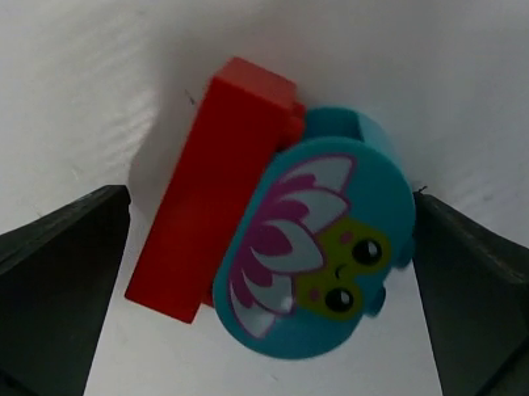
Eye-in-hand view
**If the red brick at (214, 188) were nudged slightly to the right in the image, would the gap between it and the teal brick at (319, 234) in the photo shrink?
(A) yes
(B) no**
A

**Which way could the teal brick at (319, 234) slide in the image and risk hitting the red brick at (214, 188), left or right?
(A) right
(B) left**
B

